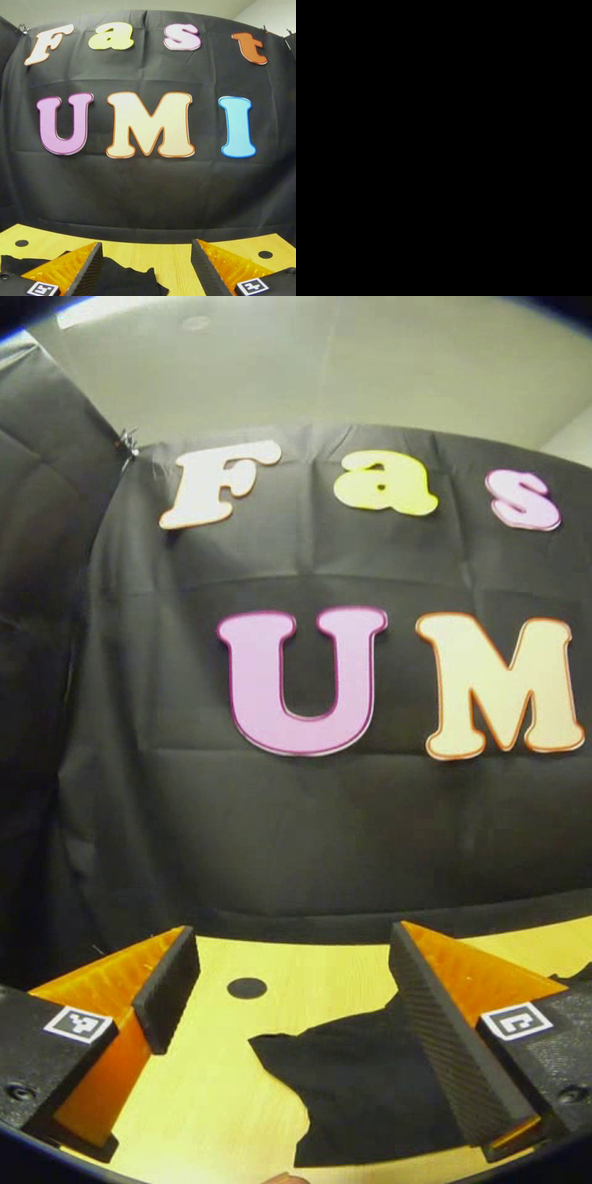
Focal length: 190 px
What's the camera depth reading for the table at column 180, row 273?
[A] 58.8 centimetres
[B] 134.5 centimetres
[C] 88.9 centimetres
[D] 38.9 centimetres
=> [D] 38.9 centimetres
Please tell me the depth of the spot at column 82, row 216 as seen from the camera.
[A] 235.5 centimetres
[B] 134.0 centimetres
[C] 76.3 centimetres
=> [C] 76.3 centimetres
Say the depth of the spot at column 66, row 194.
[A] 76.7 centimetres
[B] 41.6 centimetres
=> [A] 76.7 centimetres
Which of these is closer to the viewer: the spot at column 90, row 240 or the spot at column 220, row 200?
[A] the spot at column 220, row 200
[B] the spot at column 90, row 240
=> [B] the spot at column 90, row 240
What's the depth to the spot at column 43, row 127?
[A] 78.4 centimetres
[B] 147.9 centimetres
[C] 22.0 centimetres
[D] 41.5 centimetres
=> [A] 78.4 centimetres
